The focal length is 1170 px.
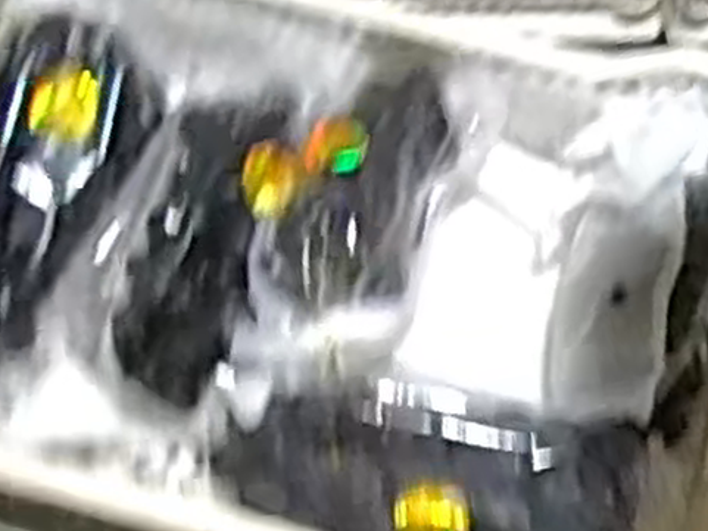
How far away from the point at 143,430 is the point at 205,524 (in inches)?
4.87

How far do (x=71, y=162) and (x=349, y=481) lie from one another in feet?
0.798

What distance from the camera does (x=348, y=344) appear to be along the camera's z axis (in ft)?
2.035

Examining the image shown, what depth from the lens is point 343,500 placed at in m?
0.629

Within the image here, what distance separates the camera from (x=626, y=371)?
626mm

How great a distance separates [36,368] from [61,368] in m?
0.028

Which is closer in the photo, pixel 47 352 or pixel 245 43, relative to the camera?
pixel 47 352

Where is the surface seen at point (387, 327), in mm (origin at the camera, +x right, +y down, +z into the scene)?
(18, 33, 629)

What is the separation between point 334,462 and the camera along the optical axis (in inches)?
24.86

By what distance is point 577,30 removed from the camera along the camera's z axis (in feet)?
2.917

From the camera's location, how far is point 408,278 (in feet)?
2.088

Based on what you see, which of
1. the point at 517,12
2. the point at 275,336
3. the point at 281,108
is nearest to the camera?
the point at 275,336

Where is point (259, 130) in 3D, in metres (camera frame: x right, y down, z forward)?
(-0.056, -0.080, 0.707)

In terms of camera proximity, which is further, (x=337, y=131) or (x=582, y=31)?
(x=582, y=31)

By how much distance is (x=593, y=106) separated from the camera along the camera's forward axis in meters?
0.706

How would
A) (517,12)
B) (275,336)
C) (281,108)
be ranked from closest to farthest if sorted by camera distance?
(275,336) < (281,108) < (517,12)

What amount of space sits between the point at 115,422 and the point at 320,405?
13.0cm

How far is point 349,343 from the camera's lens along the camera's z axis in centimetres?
62.0

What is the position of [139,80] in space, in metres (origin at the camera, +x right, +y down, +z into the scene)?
(-0.132, -0.113, 0.738)

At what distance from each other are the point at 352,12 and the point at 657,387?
308 mm

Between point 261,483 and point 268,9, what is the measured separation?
30.0 centimetres

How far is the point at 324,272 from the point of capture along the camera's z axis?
63.4 centimetres

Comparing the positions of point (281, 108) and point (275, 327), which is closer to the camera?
point (275, 327)
